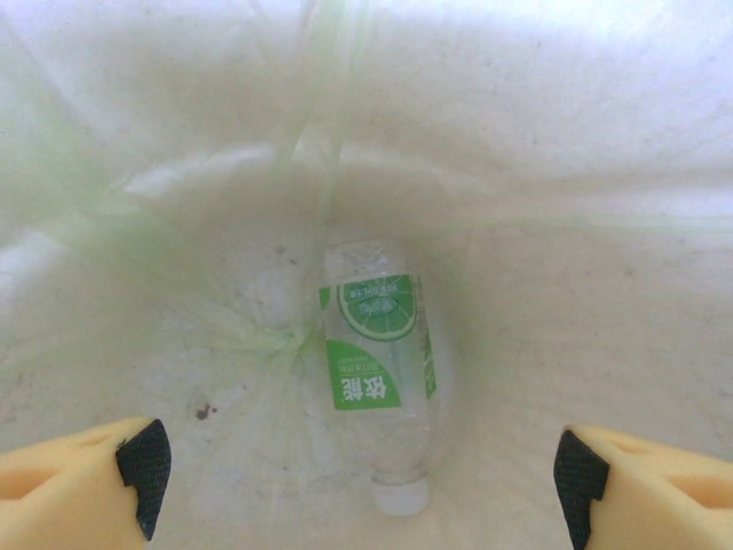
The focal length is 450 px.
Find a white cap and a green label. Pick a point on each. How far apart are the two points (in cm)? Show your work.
White cap: at (406, 499), depth ≈ 28.0 cm
Green label: at (362, 384), depth ≈ 25.5 cm
Offset across the image ≈ 8.3 cm
Depth offset = 28.0 - 25.5 = 2.5 cm
Straight-line distance = √(offset across the image² + depth offset²) = √(8.3² + 2.5²) = 8.7 cm
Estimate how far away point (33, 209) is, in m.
0.153
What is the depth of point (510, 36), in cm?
11.2
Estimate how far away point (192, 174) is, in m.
0.199
